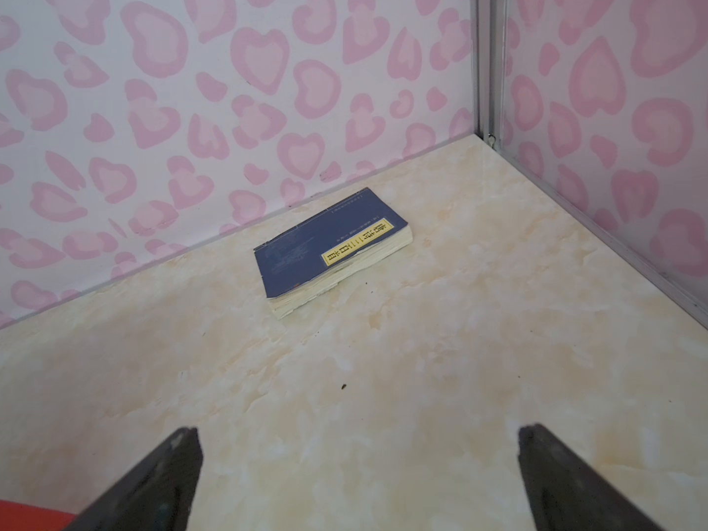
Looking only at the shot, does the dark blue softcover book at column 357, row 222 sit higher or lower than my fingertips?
higher
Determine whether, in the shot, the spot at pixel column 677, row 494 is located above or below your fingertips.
below
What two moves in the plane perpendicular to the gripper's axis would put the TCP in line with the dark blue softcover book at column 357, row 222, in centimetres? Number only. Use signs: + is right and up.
[0.6, -7.2]
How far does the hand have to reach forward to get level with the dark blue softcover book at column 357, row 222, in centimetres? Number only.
34.5
